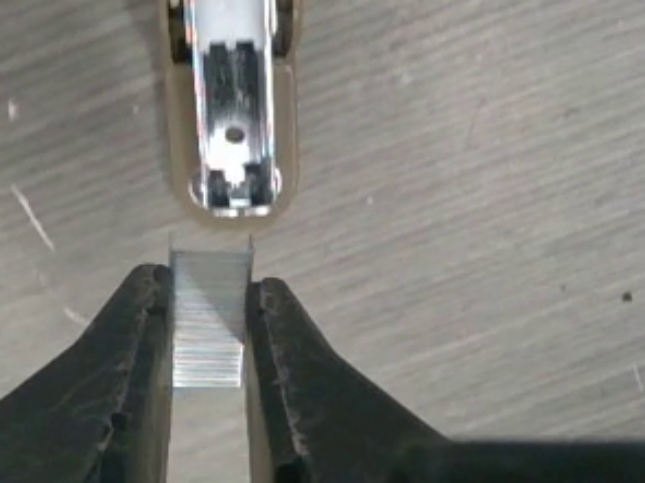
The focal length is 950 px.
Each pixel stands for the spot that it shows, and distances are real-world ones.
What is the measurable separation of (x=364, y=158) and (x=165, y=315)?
0.093 m

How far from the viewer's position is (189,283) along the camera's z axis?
14.5 centimetres

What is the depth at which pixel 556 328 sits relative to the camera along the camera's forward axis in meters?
0.232

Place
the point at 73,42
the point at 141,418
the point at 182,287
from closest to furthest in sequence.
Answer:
the point at 141,418 < the point at 182,287 < the point at 73,42

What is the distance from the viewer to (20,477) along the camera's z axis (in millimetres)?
72

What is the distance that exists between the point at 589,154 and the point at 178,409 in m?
0.112

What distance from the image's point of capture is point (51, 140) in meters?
0.199

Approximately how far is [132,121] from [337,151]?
0.149ft

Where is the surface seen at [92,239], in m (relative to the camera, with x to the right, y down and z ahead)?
(-0.052, -0.001, 0.208)

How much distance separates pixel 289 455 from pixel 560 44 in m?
0.152

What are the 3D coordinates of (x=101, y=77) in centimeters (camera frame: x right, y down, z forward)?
(-4.7, -3.5, 19.6)

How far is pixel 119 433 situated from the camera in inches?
3.33

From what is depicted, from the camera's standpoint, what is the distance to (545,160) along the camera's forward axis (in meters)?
0.217

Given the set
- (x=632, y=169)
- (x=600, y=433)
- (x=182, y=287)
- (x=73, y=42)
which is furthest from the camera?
(x=600, y=433)

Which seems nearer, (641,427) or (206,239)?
(206,239)

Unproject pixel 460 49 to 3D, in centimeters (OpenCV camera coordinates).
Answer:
(2.9, -4.2, 20.5)

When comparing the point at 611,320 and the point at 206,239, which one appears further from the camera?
the point at 611,320

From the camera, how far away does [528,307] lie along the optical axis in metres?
0.229

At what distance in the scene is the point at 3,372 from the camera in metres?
0.216

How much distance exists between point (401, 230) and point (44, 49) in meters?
0.088

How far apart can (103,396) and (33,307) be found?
0.415 ft

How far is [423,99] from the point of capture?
208 millimetres

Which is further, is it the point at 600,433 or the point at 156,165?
the point at 600,433
